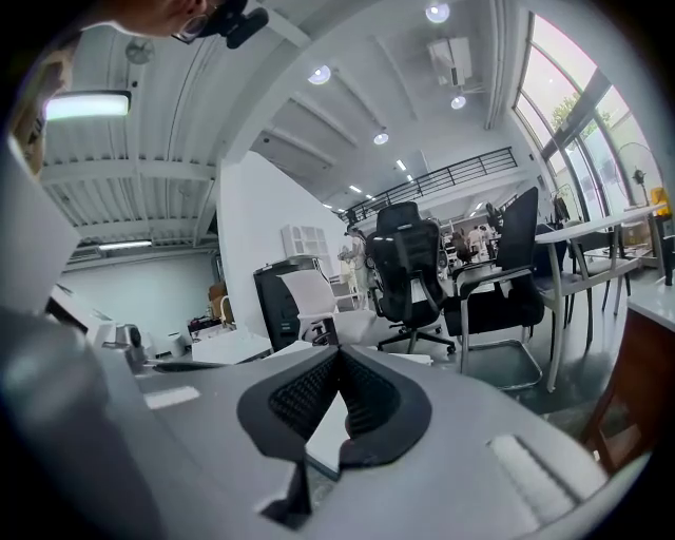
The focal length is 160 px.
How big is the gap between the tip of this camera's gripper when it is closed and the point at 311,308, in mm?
1111

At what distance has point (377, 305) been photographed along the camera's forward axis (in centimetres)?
129.5

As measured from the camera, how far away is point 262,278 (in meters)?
1.508

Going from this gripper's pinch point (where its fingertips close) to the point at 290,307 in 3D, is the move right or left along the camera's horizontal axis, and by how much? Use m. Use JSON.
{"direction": "left", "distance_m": 0.439}

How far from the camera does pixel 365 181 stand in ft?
18.939

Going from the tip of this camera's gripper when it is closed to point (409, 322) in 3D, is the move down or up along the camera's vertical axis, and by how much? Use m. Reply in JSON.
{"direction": "down", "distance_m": 0.314}

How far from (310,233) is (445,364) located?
3.145 m

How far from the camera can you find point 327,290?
1.461 metres

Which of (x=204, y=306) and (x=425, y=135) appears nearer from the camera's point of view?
(x=204, y=306)

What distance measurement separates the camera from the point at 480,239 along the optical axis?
3805 millimetres

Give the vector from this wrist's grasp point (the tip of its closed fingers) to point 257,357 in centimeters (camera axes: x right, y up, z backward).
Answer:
(-46.3, -46.3, -67.5)

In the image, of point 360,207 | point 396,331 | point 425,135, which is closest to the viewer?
point 396,331

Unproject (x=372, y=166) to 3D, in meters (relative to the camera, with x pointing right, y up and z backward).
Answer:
(1.241, 3.805, -5.334)

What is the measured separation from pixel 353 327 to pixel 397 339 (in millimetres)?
546

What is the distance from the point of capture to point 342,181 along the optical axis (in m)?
6.115

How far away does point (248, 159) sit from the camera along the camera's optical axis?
2.538m

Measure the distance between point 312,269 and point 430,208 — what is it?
4867 millimetres

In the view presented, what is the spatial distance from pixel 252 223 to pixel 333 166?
504.9 cm

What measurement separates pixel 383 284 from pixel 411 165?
5.706m

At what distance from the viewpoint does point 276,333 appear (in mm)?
1465

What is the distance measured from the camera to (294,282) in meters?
1.197

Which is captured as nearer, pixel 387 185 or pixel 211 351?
pixel 211 351

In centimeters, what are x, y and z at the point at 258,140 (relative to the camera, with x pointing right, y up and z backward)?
(-251.1, 392.8, -384.9)

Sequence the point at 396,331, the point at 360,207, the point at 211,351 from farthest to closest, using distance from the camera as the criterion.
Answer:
the point at 360,207, the point at 396,331, the point at 211,351

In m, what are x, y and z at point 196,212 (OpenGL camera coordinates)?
(-2.849, 1.089, -2.438)

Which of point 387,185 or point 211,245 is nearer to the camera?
point 211,245

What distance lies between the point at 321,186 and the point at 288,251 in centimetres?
484.8
